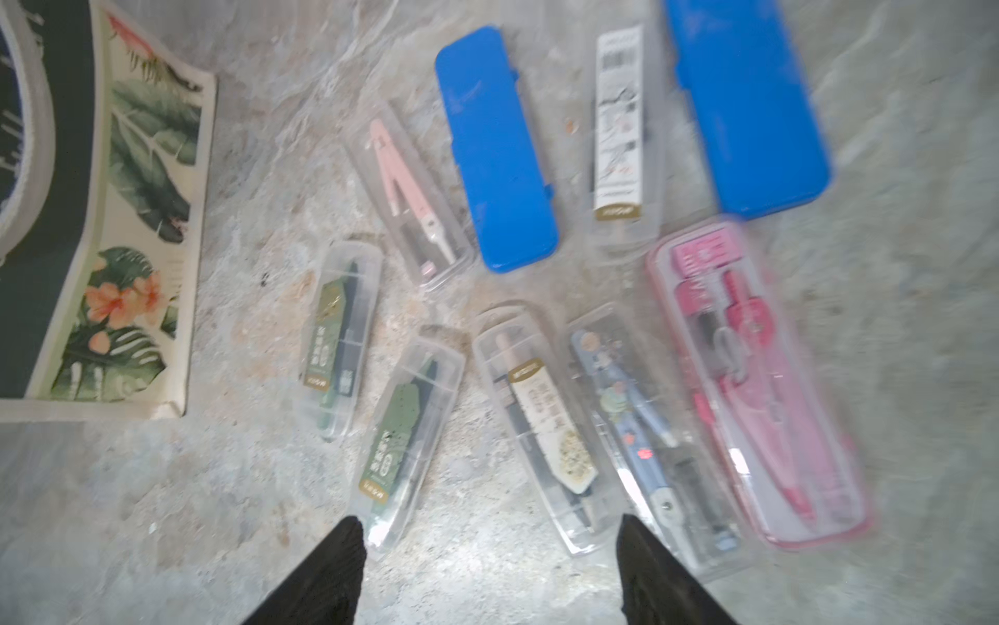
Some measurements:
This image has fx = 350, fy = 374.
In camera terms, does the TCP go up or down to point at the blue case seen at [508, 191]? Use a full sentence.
Pointing the TCP at the blue case seen at [508, 191] means moving it in the image up.

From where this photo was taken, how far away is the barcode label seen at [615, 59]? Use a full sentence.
The barcode label seen at [615, 59] has a depth from the camera of 8.6 in.

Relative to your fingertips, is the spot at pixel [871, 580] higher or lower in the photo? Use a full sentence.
In the photo, the spot at pixel [871, 580] appears lower than the fingertips.

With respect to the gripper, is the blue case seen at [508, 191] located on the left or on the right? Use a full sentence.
Relative to my fingers, the blue case seen at [508, 191] is on my right.

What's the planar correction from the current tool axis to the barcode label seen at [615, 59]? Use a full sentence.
To center the barcode label seen at [615, 59] on the tool axis, the gripper moves 3.1 in to the right and 5.2 in up.

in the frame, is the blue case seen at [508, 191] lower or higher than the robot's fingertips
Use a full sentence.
The blue case seen at [508, 191] is higher in the frame.

